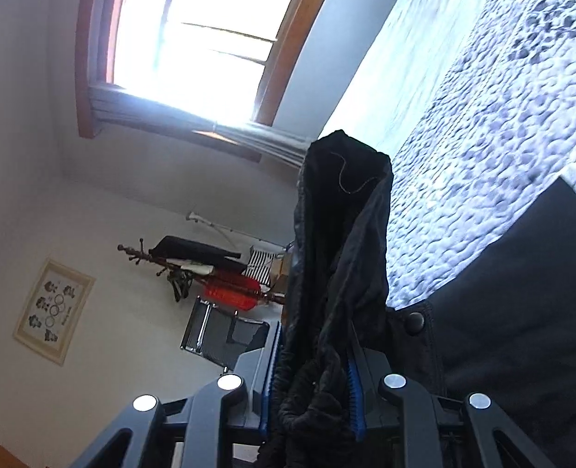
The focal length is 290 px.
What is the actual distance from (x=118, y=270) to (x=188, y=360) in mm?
1057

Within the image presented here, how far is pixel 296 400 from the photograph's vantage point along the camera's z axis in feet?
0.268

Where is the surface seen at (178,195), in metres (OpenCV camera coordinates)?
(-1.104, -0.402, 2.713)

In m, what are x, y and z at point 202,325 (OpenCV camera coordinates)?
(-0.548, 0.570, 1.674)

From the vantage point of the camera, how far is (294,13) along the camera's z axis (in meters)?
1.499

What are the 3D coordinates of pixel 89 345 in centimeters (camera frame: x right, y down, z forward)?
(-172.0, 90.0, 185.0)

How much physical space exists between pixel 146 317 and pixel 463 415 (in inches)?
99.98

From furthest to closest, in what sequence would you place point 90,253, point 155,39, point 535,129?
point 90,253, point 155,39, point 535,129

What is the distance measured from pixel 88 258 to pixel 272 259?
185.9 centimetres

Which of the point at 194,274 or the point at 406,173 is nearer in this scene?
the point at 406,173

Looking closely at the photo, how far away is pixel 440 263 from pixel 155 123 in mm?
2372

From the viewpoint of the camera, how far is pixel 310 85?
1826 millimetres

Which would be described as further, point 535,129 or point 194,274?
point 194,274

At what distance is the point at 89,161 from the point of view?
96.52 inches

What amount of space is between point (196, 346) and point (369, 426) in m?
1.710

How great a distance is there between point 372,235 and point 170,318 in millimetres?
2451

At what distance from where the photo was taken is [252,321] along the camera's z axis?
201.5 cm

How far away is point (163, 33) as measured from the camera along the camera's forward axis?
1.694 meters

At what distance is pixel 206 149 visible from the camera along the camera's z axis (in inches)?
93.54

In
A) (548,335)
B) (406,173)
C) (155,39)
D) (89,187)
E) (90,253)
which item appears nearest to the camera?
(548,335)

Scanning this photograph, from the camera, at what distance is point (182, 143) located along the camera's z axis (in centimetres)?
235.0

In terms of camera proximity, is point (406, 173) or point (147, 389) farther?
point (147, 389)

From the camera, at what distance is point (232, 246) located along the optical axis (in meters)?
2.815
